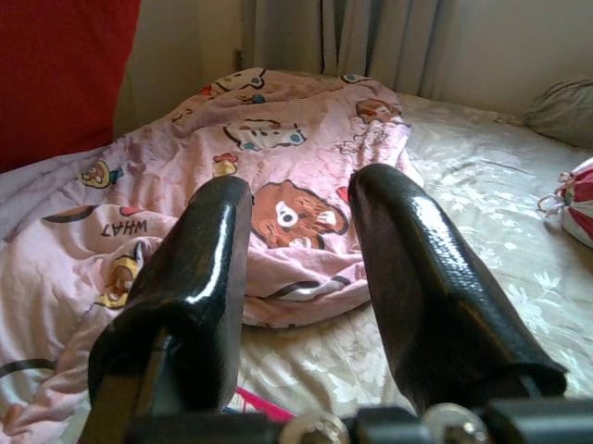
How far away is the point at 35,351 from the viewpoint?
409 mm

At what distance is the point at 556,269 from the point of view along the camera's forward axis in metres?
0.671

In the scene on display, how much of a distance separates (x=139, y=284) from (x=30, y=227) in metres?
0.541

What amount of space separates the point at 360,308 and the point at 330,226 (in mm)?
175

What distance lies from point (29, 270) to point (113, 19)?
1.522 ft

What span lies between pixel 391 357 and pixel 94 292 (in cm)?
45.2

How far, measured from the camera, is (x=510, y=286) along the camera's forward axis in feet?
2.065

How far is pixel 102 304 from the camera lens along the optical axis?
17.10 inches

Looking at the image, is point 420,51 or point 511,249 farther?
point 420,51

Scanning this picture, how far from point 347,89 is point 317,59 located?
353 millimetres

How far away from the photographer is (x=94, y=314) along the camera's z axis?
1.402 ft

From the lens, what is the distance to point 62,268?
467mm

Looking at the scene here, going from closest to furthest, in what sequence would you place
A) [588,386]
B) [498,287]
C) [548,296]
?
[498,287] < [588,386] < [548,296]

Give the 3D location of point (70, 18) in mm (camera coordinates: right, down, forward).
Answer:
(-351, -318, 588)

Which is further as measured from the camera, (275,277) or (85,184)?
(85,184)

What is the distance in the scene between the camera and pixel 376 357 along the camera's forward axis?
502 millimetres

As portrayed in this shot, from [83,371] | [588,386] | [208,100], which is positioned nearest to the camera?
[83,371]

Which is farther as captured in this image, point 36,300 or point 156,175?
point 156,175

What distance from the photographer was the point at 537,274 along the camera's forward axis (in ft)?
2.162

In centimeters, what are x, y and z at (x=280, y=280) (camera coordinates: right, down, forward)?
(-1.9, 8.2, 50.8)

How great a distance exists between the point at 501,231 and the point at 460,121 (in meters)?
0.546

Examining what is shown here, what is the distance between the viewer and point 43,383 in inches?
15.95

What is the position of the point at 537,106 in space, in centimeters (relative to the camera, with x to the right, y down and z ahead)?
(73.7, -34.3, 112.5)
